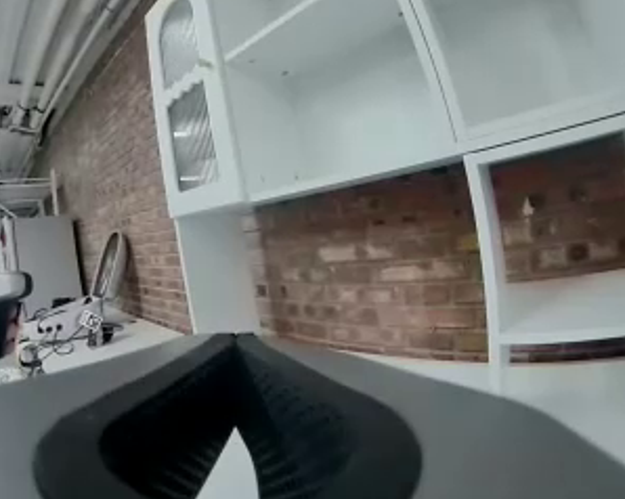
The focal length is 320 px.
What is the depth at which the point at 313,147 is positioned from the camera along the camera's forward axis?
78.7 centimetres

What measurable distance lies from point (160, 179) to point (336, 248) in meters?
0.961

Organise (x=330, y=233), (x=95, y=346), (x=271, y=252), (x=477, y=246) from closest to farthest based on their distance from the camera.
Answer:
1. (x=477, y=246)
2. (x=330, y=233)
3. (x=271, y=252)
4. (x=95, y=346)

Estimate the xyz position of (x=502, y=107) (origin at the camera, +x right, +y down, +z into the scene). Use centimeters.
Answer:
(37.2, -24.7, 54.6)

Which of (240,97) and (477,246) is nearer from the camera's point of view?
(240,97)

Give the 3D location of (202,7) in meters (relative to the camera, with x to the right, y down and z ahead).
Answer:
(-0.233, -0.557, 0.565)

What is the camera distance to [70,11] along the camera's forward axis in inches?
54.08

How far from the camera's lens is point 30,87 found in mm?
1594

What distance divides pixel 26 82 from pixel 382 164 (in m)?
2.673

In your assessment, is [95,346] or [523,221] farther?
[95,346]

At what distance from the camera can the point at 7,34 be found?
1.327 meters

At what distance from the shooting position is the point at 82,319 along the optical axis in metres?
1.221

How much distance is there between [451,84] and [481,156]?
10.0cm

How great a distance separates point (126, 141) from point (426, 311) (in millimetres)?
1679

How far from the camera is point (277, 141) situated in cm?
72.1

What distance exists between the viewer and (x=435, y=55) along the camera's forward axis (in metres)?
0.382

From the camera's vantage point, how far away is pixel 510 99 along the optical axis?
533 millimetres

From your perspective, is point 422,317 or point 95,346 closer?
point 422,317

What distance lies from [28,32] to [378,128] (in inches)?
107.65

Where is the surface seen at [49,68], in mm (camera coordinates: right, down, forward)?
(-2408, -1631, 1965)

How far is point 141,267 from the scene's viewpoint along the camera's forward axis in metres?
1.626

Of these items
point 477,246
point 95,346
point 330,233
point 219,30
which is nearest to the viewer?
point 219,30

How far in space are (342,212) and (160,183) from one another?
3.166 feet
